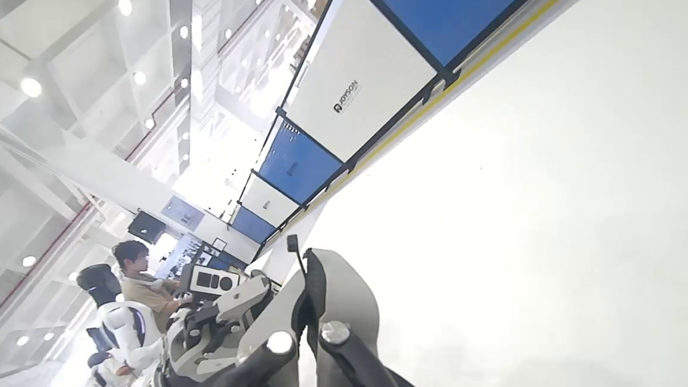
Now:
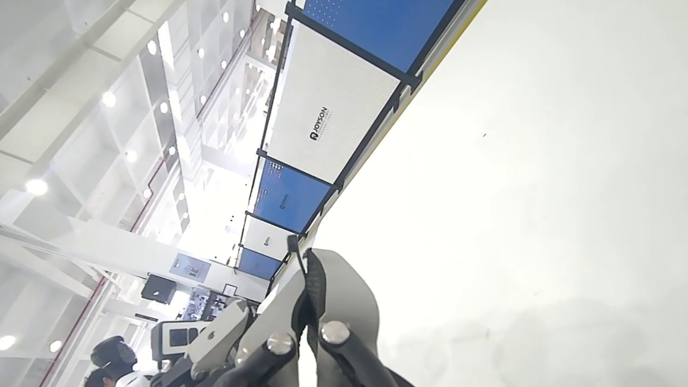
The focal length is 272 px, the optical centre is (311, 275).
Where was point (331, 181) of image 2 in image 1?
[344, 159]
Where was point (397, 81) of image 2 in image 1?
[434, 72]
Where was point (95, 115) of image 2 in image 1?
[106, 21]
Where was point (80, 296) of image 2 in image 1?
[62, 216]
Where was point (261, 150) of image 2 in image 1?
[281, 109]
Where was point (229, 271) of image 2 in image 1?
[222, 226]
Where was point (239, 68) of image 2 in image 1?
[274, 8]
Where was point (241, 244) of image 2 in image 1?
[239, 201]
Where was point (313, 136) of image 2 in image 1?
[337, 107]
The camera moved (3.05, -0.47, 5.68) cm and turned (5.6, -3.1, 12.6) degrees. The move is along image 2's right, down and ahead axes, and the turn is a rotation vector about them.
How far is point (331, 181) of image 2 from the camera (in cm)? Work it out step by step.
Same point in image 1: (344, 159)
Lens distortion: small
With the camera's turn undone = (344, 159) rotated by (-5.6, 3.1, -12.6) degrees = (335, 183)
Parallax in x = 335 - 331 = 4 px, too small to triangulate
Depth ≈ 292.9 cm
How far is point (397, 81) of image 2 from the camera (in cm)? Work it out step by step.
Same point in image 1: (434, 72)
Lens distortion: small
With the camera's turn undone = (434, 72) rotated by (-5.6, 3.1, -12.6) degrees = (400, 85)
Parallax in y = 85 - 81 = 4 px, too small to triangulate
Depth ≈ 201.0 cm
